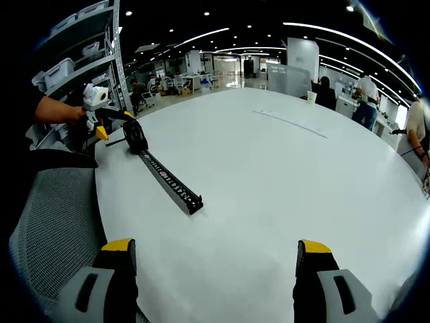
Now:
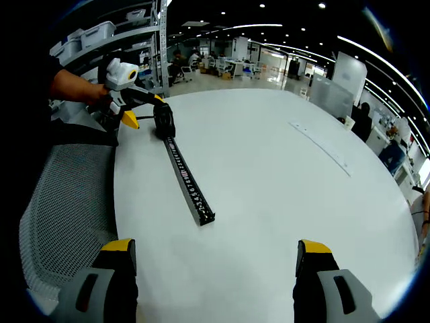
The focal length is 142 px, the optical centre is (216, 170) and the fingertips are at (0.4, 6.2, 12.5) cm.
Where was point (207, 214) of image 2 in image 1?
[194, 200]
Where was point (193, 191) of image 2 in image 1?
[175, 185]
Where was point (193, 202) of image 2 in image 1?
[178, 194]
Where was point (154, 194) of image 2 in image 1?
[138, 199]
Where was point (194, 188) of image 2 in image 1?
[175, 183]
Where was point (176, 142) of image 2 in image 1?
[150, 152]
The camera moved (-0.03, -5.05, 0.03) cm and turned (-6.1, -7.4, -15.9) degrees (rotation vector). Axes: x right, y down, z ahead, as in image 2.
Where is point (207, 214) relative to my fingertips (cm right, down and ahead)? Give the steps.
In image 1: (194, 200)
Lens distortion: small
Corrected for the turn = (194, 200) rotated by (6.1, 7.4, 15.9) degrees = (207, 180)
Disparity in y = 180 - 214 = -34 px
Pixels from centre = 180 - 170 = 10 px
Depth = (focal length * move down - pixels from centre * move ahead) / disparity = (142 * (-5.05) - 10 * 0.03) / (-34) = (-717.1 - 0.3) / (-34) = -717.4 / (-34) = 21.1 cm
Right of the camera ≈ -1.4 cm
Down from the camera ≈ 6.7 cm
From the fingertips = (right, down, depth) - fingertips = (-1.4, 6.7, 21.1) - (0.4, 6.2, 12.5) = (-1.8, 0.5, 8.6) cm
Is that point where the fingertips would close? no
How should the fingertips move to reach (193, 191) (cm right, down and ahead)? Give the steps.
In image 1: (175, 185)
Lens distortion: small
Corrected for the turn = (175, 185) rotated by (6.1, 7.4, 15.9) degrees = (194, 161)
Disparity in y = 161 - 191 = -30 px
Pixels from centre = 161 - 170 = -9 px
Depth = (focal length * move down - pixels from centre * move ahead) / disparity = (142 * (-5.05) - (-9) * 0.03) / (-30) = (-717.1 - (-0.27)) / (-30) = -716.83 / (-30) = 23.9 cm
Right of the camera ≈ -4.1 cm
Down from the camera ≈ 3.5 cm
From the fingertips = (right, down, depth) - fingertips = (-4.1, 3.5, 23.9) - (0.4, 6.2, 12.5) = (-4.5, -2.7, 11.4) cm
Is that point where the fingertips would close? no
